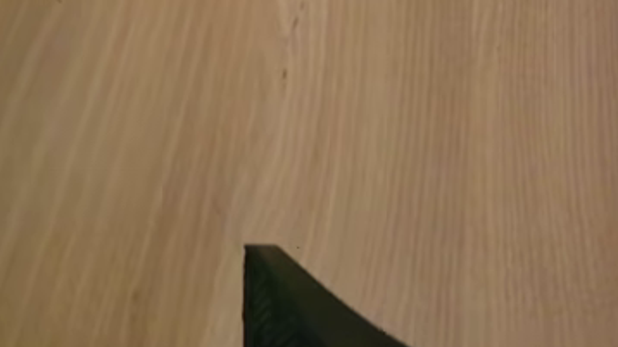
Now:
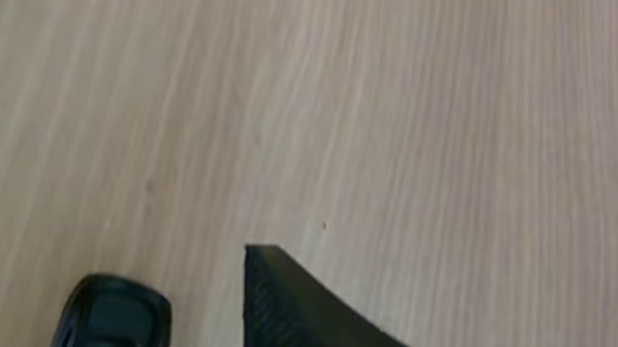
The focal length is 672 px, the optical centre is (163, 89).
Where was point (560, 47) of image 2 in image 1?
[519, 154]
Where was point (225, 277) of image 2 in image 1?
out of view
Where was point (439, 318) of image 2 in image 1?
out of view
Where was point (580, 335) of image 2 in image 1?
out of view
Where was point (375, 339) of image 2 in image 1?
on the gripper
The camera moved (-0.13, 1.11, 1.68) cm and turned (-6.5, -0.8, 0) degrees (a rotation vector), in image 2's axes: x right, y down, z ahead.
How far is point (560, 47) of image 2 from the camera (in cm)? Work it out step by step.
In image 1: (519, 154)
Lens distortion: small
Corrected for the turn = (519, 154) rotated by (6.5, 0.8, 0) degrees = (529, 78)
Disparity in x = 529 - 560 = -31 px
Pixels from centre = 529 - 163 = 366 px
Depth = (focal length * move right - pixels from centre * move ahead) / disparity = (672 * (-0.13) - 366 * 1.68) / (-31) = (-87.36 - 614.88) / (-31) = -702.24 / (-31) = 22.7 cm
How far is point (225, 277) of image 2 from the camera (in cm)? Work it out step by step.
In image 1: out of view, so can't triangulate
Estimated depth: about 18.8 cm
